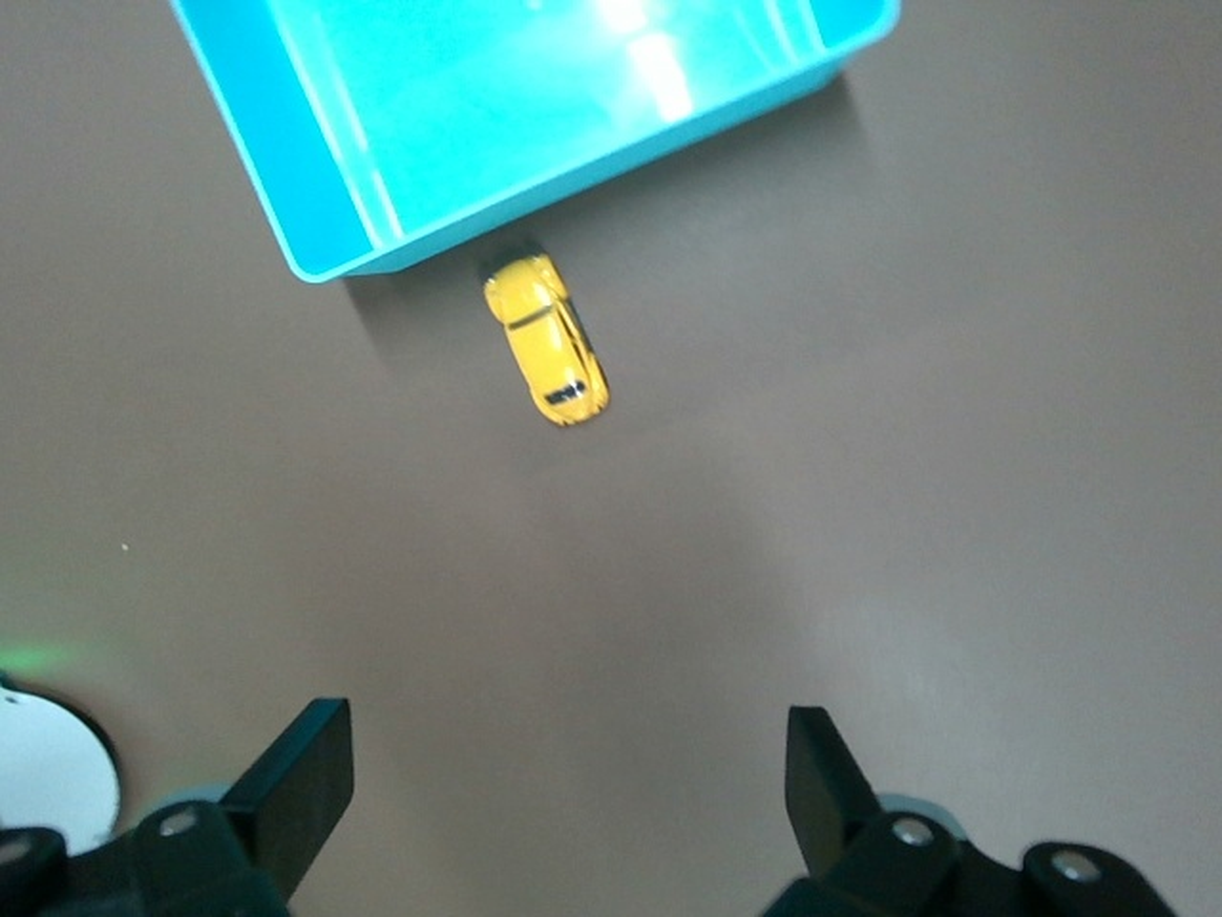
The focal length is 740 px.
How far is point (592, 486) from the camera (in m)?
0.498
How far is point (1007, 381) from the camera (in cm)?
46.2
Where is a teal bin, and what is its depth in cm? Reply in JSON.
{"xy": [401, 128], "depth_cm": 46.3}
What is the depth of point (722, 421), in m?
0.482
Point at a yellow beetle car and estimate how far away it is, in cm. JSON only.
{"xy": [524, 287], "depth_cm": 44.8}
